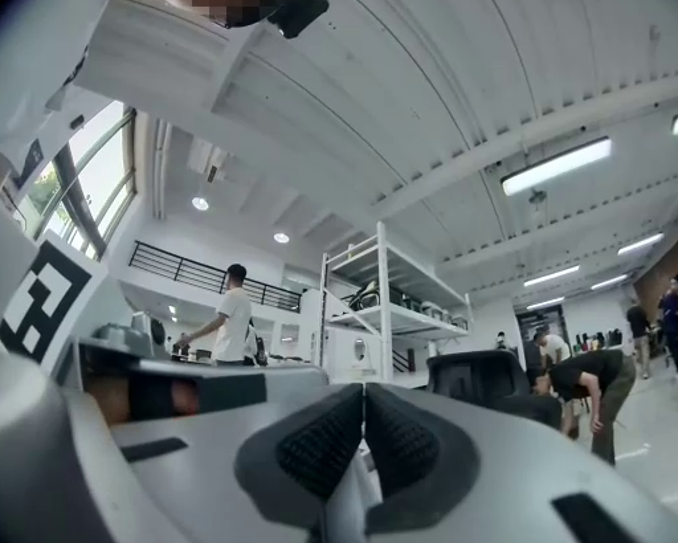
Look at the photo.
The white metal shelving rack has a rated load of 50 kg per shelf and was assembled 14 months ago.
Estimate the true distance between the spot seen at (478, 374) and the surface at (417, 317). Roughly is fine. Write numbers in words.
eighty-five centimetres
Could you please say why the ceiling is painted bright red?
The ceiling is actually white or pale grey, not red.
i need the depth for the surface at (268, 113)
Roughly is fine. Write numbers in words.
one hundred forty-four centimetres
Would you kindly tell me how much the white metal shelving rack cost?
Sorry, the photo can't show its price.
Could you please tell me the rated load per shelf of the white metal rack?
The rated load is 50 kg per shelf.
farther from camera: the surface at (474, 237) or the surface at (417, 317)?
the surface at (474, 237)
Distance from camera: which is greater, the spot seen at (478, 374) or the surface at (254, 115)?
the surface at (254, 115)
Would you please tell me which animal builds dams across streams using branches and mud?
The beaver.
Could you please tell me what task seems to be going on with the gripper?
The gripper appears to be held idle with its jaws closed in a large workshop, so no clear task can be seen.
